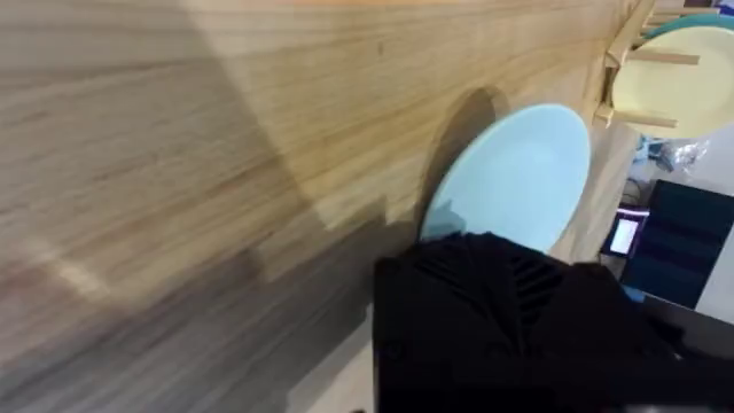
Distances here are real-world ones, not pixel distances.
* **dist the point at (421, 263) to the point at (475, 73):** 0.091 m.
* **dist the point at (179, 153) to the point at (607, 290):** 0.147 m.
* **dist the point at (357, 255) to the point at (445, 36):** 0.090 m.
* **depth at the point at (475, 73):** 0.189 m.
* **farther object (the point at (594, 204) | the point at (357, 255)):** The point at (594, 204).
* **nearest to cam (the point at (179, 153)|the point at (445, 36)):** The point at (179, 153).
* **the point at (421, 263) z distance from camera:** 0.164 m.
